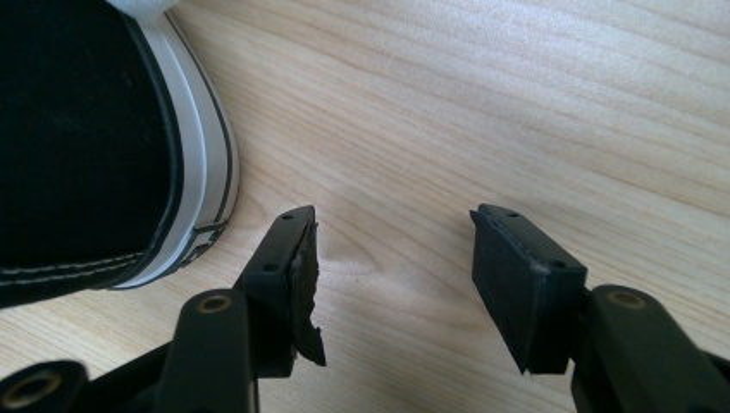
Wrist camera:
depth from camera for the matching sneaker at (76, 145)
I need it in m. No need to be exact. 0.07 m
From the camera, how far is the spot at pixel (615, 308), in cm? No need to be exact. 6 cm
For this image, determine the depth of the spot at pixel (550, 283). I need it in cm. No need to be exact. 7 cm
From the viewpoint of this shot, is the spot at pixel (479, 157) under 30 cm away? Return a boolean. true
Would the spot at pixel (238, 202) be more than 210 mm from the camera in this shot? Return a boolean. false
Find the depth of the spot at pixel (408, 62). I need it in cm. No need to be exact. 11 cm
